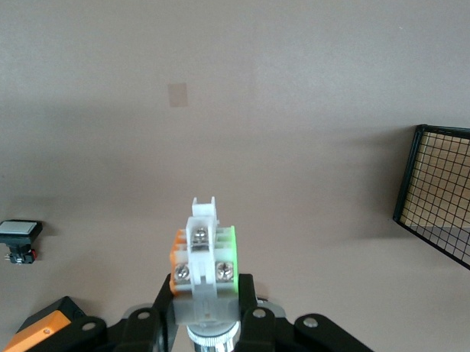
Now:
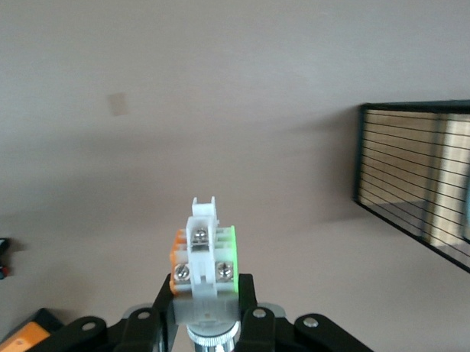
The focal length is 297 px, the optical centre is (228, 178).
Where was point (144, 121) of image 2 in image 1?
[201, 116]
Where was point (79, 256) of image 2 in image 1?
[112, 247]
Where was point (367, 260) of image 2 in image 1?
[395, 279]
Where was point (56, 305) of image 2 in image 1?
[80, 295]
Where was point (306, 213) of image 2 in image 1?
[345, 227]
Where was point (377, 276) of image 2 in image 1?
[401, 295]
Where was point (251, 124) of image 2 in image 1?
[308, 131]
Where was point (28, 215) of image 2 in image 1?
[66, 200]
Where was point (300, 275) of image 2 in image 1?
[329, 287]
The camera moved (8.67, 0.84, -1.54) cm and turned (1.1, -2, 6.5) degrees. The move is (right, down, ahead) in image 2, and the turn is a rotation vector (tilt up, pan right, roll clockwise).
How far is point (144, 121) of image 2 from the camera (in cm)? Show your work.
Match in image 1: (201, 116)
Lens distortion: small
With the camera's turn undone = (201, 116) rotated by (-1.1, 2, -6.5) degrees = (205, 125)
Parallax in x = 205 - 144 = 61 px
Pixels from centre = 205 - 228 = -23 px
Depth = (focal length * move right - pixels from centre * move ahead) / parallax = (297 * 8.67 - (-23) * (-1.54)) / 61 = (2574.99 - 35.42) / 61 = 2539.57 / 61 = 41.6 cm
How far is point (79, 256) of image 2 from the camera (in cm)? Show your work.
Match in image 1: (112, 247)
Lens distortion: small
With the camera's turn undone = (112, 247) rotated by (-1.1, 2, -6.5) degrees = (132, 264)
Parallax in x = 132 - 79 = 53 px
Pixels from centre = 132 - 228 = -96 px
Depth = (focal length * move right - pixels from centre * move ahead) / parallax = (297 * 8.67 - (-96) * (-1.54)) / 53 = (2574.99 - 147.84) / 53 = 2427.15 / 53 = 45.8 cm
